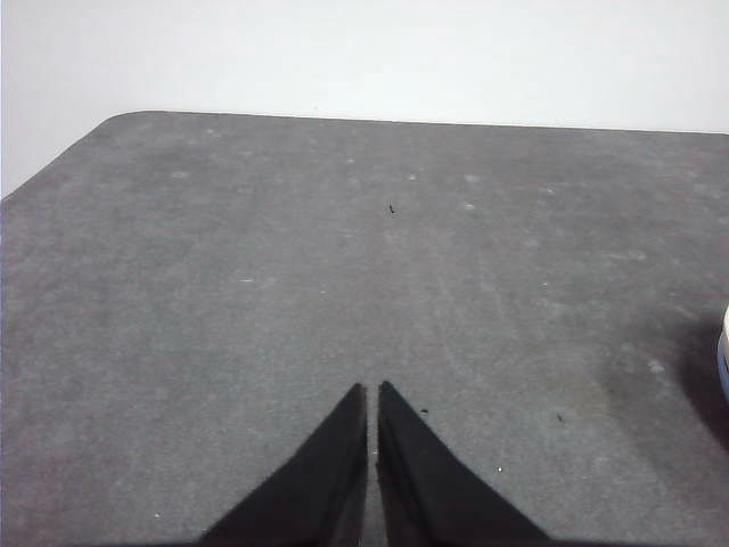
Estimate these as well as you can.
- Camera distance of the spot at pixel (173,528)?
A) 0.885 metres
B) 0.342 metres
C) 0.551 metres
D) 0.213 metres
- D
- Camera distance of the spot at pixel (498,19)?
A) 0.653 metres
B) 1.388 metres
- A
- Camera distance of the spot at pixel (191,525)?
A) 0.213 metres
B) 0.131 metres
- A
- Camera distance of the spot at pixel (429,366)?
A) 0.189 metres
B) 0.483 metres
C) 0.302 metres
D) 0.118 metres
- C
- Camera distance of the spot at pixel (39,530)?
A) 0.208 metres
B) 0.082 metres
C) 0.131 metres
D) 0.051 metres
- A
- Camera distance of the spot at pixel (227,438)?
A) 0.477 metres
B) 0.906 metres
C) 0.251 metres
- C
